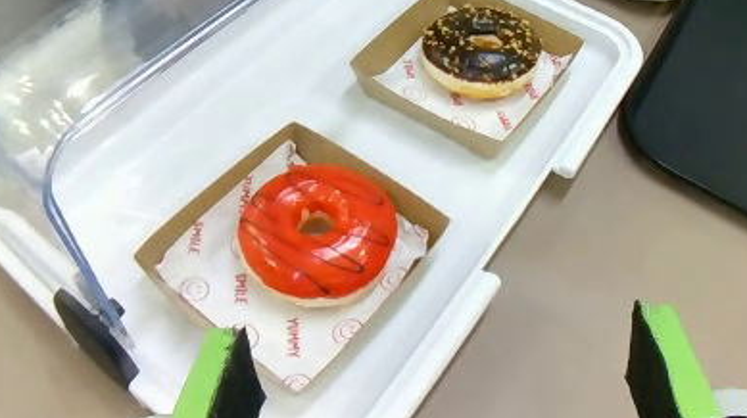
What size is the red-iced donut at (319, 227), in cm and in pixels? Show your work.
Physical span ≈ 9.0 cm
Opposite edges: (250, 199), (383, 266)
Apparent span = √((383 − 250)² + (266 − 199)²) = 149 px
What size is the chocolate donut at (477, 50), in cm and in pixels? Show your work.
Physical span ≈ 9.0 cm
Opposite edges: (424, 33), (534, 69)
Apparent span = √((534 − 424)² + (69 − 33)²) = 116 px
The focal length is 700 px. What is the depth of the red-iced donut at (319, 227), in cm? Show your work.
Depth = focal length × physical span / apparent span = 700 × 9.0 / 149 = 42.3 cm
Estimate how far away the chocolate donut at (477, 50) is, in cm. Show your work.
Depth = focal length × physical span / apparent span = 700 × 9.0 / 116 = 54.3 cm
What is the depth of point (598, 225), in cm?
46.5
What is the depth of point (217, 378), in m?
0.12
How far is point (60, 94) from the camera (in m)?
0.28
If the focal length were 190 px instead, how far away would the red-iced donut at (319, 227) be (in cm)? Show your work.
Depth = focal length × physical span / apparent span = 190 × 9.0 / 149 = 11.5 cm
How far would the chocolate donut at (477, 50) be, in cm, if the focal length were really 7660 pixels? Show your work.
Depth = focal length × physical span / apparent span = 7660 × 9.0 / 116 = 594.3 cm
